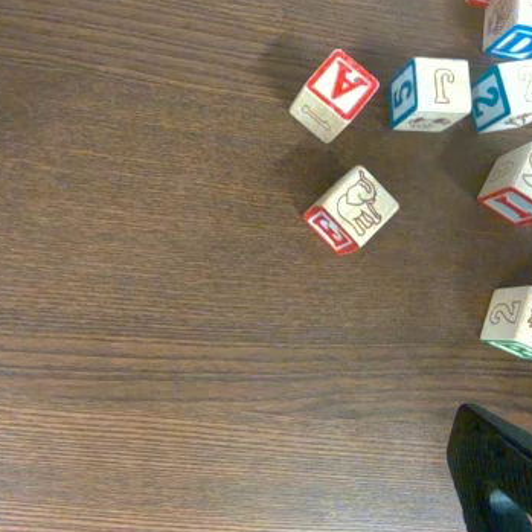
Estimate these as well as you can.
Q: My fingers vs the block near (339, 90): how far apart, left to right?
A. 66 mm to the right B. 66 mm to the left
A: A
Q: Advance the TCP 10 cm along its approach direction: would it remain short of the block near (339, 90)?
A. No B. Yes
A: B
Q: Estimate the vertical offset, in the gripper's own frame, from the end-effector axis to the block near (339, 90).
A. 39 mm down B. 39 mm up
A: B
